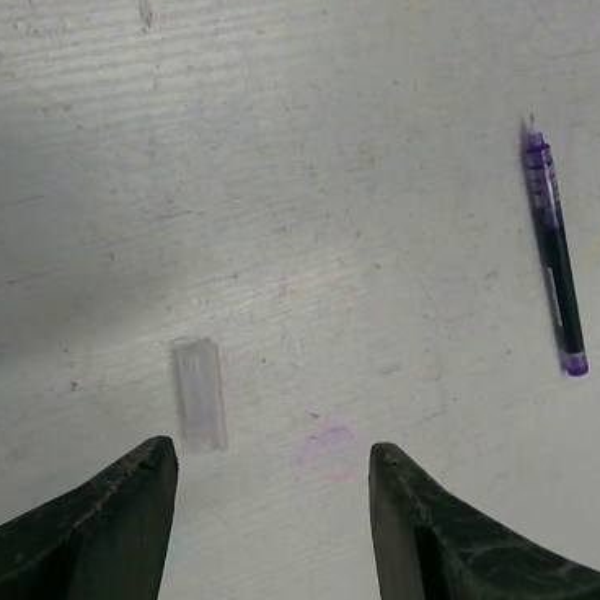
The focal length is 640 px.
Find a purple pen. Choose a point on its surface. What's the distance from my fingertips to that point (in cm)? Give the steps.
Where the fingertips would meet: pixel (269, 456), depth ≈ 14.9 cm
Purple pen: pixel (553, 273), depth ≈ 27.7 cm
Forward = object depth - fingertip depth = 27.7 - 14.9 = 12.8 cm
Right of the fingertips ≈ 11.9 cm
Down from the fingertips ≈ -6.5 cm
Total distance = sqrt(forward^2 + right^2 + down^2) = sqrt(12.8^2 + 11.9^2 + (-6.5)^2) = 18.6 cm
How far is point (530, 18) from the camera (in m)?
0.237
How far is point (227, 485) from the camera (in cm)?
25.6
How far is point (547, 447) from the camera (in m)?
0.320
